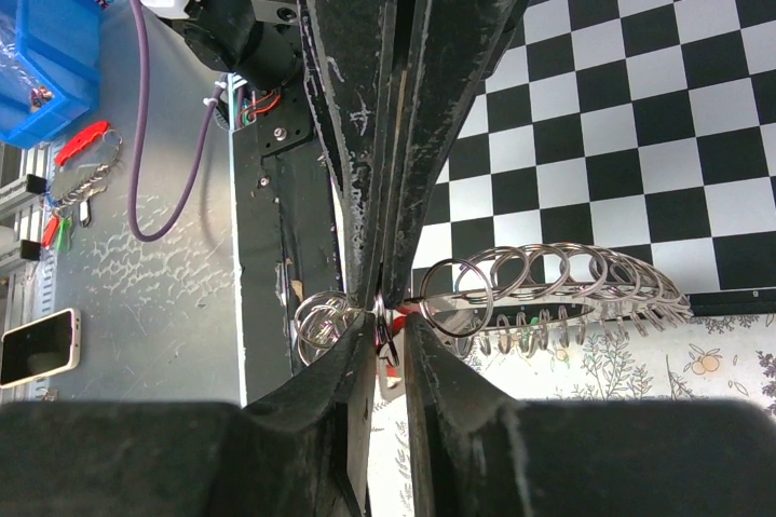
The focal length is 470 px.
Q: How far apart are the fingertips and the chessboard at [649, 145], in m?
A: Approx. 0.275m.
